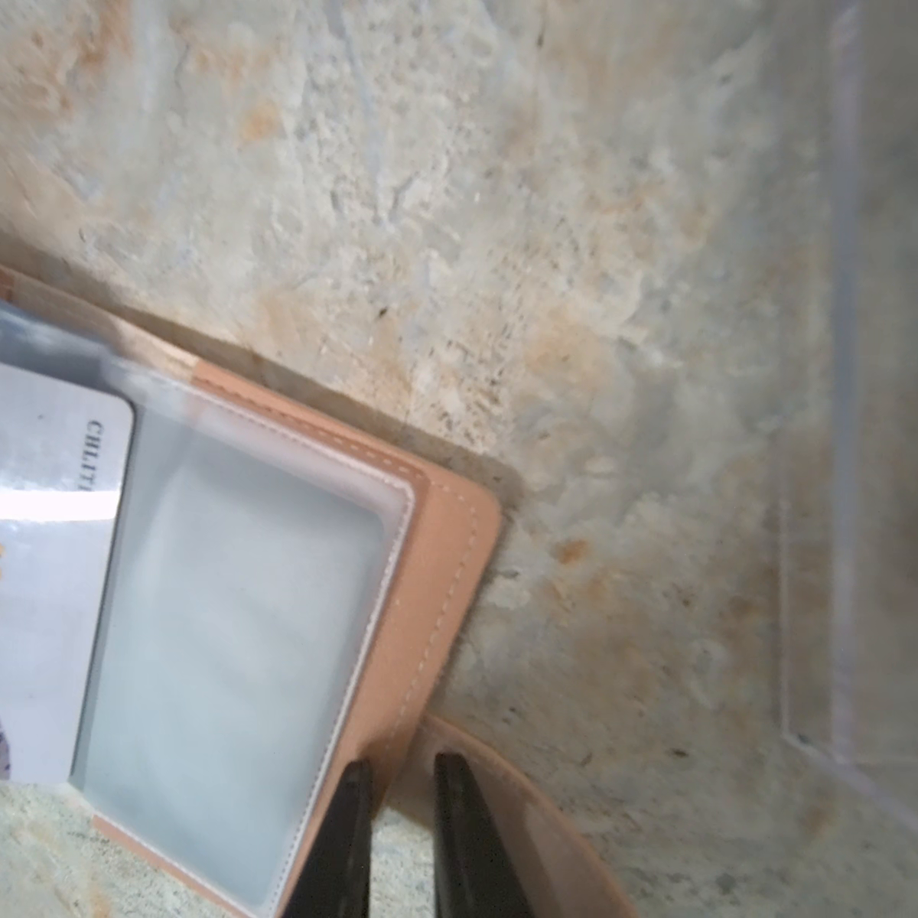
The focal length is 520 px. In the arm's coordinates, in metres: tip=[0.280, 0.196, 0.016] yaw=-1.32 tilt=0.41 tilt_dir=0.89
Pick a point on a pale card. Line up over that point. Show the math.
Pale card: at (11, 635)
Spot straight below the gripper: (413, 771)
Error right in the image ≈ -0.084 m
Error up in the image ≈ 0.020 m
Image right, in the arm's axes = (cos(yaw), sin(yaw)) = (cos(-1.32), sin(-1.32)) = (0.248, -0.969)
Image up, in the arm's axes = (-sin(yaw), cos(yaw)) = (0.969, 0.248)
Move = error right · image right + error up · image up = -0.084 · (0.248, -0.969) + 0.020 · (0.969, 0.248) = (-0.001, 0.086) m
Goal = tip + move = (0.280, 0.196) + (-0.001, 0.086) = (0.279, 0.282) m
Length of the move = √((-0.001)² + 0.086²) = 0.086 m
Already lined up (within 0.02 m)? 0.086 ≥ 0.02, so no
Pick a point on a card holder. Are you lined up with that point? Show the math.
Card holder: at (448, 572)
Spot straight below the gripper: (413, 771)
Error right in the image ≈ 0.007 m
Error up in the image ≈ 0.038 m
Image right, in the arm's axes = (cos(yaw), sin(yaw)) = (cos(-1.32), sin(-1.32)) = (0.248, -0.969)
Image up, in the arm's axes = (-sin(yaw), cos(yaw)) = (0.969, 0.248)
Move = error right · image right + error up · image up = 0.007 · (0.248, -0.969) + 0.038 · (0.969, 0.248) = (0.039, 0.003) m
Goal = tip + move = (0.280, 0.196) + (0.039, 0.003) = (0.319, 0.199) m
Length of the move = √(0.039² + 0.003²) = 0.039 m
Lined up (within 0.02 m)? 0.039 ≥ 0.02, so no
